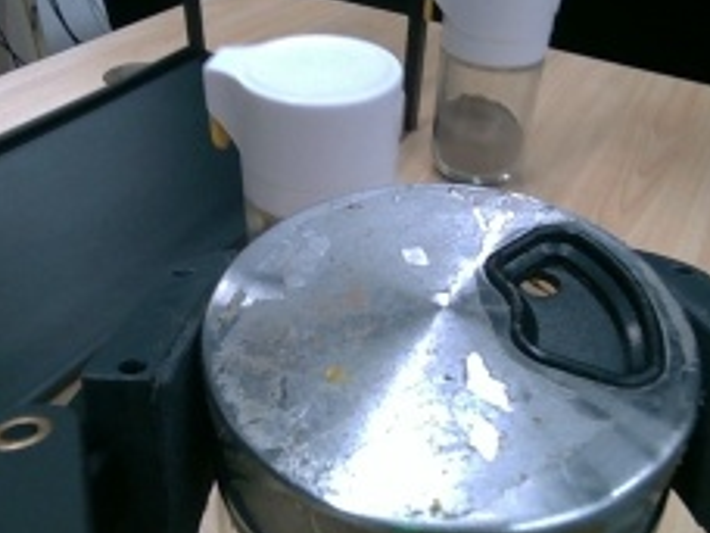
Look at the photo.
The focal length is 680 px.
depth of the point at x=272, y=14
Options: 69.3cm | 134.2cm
69.3cm
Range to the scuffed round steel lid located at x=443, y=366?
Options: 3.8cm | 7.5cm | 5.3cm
7.5cm
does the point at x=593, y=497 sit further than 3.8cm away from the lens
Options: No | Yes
Yes
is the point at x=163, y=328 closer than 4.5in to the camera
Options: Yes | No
Yes
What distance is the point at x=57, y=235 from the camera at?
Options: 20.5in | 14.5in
14.5in
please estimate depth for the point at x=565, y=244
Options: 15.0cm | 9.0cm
9.0cm
